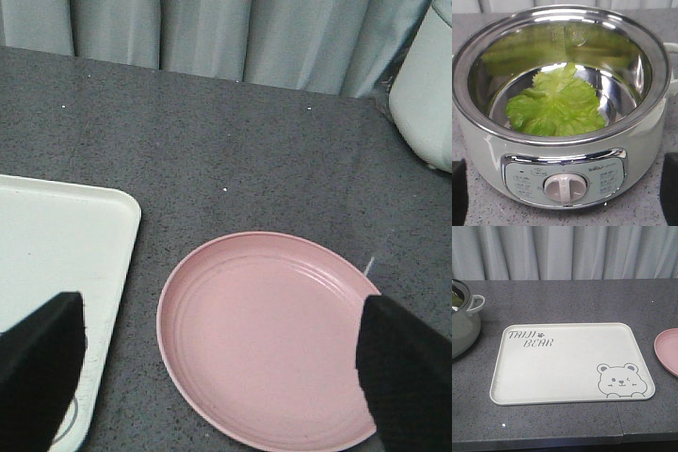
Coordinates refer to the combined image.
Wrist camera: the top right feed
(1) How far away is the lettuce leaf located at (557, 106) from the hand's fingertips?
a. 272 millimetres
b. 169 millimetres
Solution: a
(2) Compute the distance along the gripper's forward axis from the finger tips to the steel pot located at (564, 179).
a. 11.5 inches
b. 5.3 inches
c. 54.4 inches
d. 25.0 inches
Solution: b
